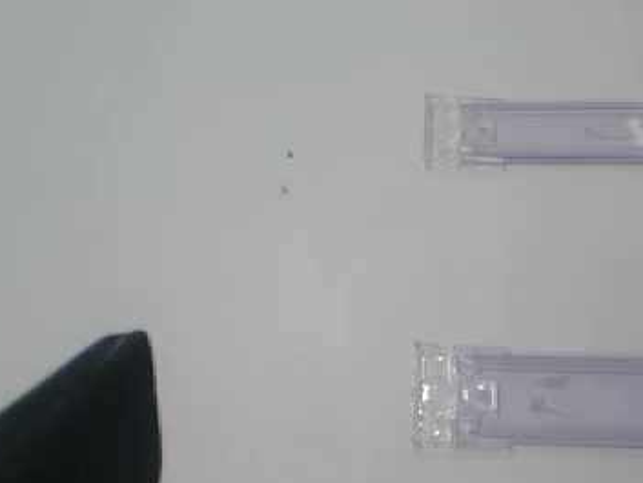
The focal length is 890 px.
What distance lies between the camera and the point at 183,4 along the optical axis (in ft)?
1.578

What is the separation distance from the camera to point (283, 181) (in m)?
0.408

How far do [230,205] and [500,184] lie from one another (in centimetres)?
12.1

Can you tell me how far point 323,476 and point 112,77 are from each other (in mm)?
234

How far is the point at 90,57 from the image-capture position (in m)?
0.469

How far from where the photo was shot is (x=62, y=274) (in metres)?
0.399

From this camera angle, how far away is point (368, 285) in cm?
37.3

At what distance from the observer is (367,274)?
37.6 centimetres

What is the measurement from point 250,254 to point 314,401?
74 mm

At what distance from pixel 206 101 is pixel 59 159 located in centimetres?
7.3

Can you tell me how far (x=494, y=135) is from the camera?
0.403 m

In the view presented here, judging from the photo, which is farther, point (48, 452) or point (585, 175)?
point (585, 175)

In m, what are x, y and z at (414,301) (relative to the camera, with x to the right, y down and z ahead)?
(0.038, 0.025, 0.366)

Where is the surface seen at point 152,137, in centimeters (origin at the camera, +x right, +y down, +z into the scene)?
(-8.0, -5.0, 43.4)

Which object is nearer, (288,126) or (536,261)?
(536,261)

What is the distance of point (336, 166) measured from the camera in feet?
1.339

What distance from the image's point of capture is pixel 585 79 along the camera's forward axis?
41.1 centimetres

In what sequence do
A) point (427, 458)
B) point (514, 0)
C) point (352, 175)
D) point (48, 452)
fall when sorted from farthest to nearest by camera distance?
point (514, 0) > point (352, 175) > point (427, 458) > point (48, 452)

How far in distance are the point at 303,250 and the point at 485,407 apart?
0.103 m

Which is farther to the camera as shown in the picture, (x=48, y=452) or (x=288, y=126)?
(x=288, y=126)

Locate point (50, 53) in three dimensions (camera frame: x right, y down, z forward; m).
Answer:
(-0.140, -0.098, 0.474)

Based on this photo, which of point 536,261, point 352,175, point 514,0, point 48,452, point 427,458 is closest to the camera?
point 48,452

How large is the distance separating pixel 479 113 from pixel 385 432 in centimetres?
15.7
